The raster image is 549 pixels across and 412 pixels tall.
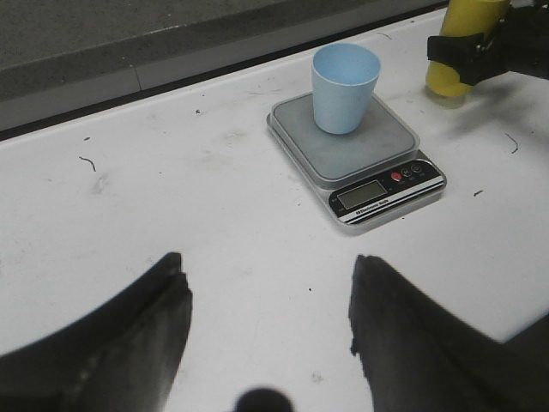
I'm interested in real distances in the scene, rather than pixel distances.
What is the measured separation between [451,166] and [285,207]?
0.217m

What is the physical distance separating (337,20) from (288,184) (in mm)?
322

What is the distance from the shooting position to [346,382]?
361 millimetres

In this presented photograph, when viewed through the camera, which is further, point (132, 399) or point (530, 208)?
point (530, 208)

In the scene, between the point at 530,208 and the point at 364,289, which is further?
the point at 530,208

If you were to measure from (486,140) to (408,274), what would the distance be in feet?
0.793

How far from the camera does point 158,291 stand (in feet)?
0.310

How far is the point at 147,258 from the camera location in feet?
1.432

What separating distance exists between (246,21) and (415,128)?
273mm

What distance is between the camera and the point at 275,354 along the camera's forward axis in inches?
14.80

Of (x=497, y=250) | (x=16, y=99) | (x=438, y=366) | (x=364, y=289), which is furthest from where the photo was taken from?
(x=16, y=99)

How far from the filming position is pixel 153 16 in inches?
21.84

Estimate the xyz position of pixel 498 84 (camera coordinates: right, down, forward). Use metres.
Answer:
(0.333, -0.152, 0.632)

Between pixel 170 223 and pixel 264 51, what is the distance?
12.79 inches

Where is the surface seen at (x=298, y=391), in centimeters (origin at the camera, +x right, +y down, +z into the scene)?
(1.9, 17.2, 35.6)

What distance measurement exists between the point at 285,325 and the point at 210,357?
0.072m

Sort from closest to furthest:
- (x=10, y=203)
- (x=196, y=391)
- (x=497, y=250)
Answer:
(x=196, y=391) → (x=497, y=250) → (x=10, y=203)

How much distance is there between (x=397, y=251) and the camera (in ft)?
1.461

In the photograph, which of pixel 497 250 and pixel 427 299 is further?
pixel 497 250

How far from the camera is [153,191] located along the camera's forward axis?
0.491 metres

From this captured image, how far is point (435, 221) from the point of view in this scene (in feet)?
1.545

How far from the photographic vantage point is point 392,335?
93 mm

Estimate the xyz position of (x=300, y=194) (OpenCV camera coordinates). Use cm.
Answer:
(3.0, 0.9, 49.2)
